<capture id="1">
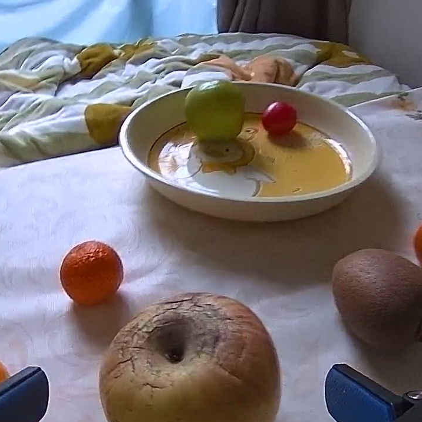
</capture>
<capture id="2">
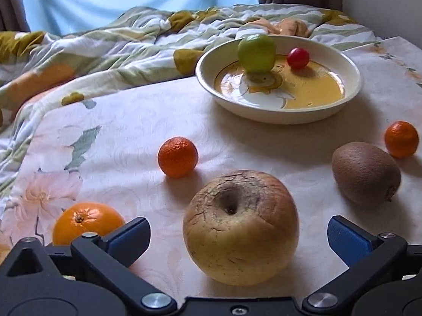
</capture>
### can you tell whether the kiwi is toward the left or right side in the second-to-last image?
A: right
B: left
A

